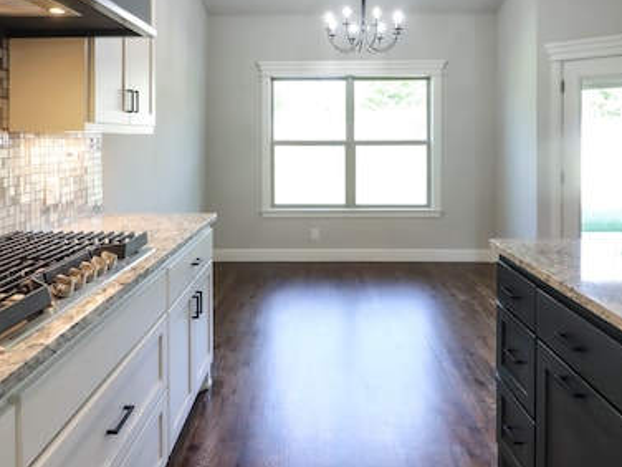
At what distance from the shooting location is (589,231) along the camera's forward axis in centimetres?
508

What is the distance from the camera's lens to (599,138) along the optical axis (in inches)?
196

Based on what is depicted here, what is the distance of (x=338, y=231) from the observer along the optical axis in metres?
6.90

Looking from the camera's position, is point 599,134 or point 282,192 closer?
point 599,134

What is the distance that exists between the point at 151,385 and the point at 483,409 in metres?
1.68

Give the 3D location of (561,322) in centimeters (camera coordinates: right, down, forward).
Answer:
(68, 24, 163)

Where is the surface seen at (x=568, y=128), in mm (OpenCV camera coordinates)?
(2214, -908, 5112)

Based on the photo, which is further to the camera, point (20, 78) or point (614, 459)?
point (20, 78)

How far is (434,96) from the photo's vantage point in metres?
6.69

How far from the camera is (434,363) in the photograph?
3.53 meters

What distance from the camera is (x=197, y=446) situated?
251 cm

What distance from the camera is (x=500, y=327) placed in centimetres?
224

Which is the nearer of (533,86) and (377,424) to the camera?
(377,424)

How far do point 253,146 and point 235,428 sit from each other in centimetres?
452

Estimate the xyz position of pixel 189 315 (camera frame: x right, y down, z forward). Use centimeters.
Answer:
(-52, 35, 254)

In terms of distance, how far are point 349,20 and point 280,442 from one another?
506 cm

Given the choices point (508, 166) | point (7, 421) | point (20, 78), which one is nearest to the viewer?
point (7, 421)

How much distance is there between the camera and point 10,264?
1544mm

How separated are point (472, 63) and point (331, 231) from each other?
2.46m

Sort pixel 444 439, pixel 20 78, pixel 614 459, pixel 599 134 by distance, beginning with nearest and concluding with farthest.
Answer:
pixel 614 459
pixel 20 78
pixel 444 439
pixel 599 134

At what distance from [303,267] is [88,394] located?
5.23m

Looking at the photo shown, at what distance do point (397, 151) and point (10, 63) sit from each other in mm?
5196

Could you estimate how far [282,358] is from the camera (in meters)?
3.61
